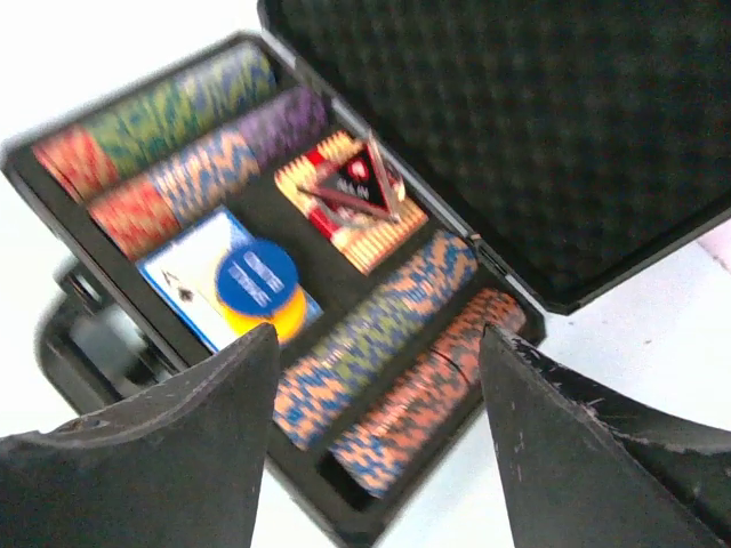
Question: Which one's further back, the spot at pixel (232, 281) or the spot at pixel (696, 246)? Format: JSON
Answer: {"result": "spot at pixel (696, 246)"}

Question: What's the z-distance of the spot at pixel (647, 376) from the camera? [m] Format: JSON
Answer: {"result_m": 0.42}

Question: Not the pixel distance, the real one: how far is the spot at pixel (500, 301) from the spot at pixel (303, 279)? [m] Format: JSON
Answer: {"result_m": 0.13}

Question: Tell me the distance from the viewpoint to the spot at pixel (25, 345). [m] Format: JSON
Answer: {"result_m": 0.32}

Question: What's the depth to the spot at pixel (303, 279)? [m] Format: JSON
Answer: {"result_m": 0.32}

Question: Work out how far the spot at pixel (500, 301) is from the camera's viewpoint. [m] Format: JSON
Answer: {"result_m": 0.33}

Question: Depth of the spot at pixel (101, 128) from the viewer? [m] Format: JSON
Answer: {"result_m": 0.31}

